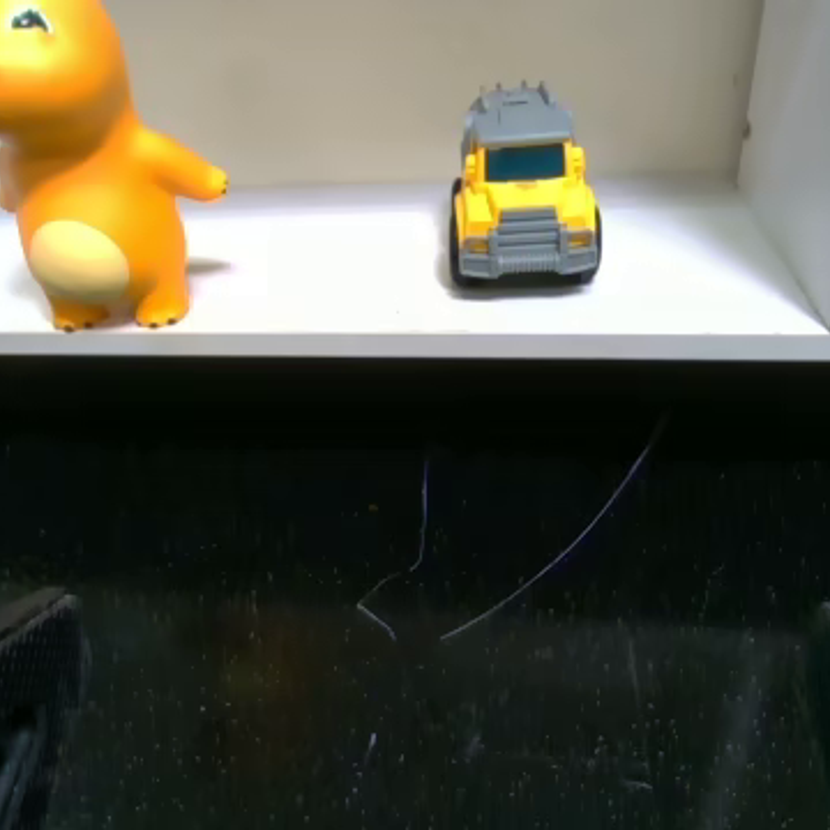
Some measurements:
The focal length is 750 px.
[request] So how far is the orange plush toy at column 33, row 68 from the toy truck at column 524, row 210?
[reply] 18.6 centimetres
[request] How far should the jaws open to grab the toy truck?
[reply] 5.4 centimetres
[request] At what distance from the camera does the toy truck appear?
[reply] 30.0 centimetres
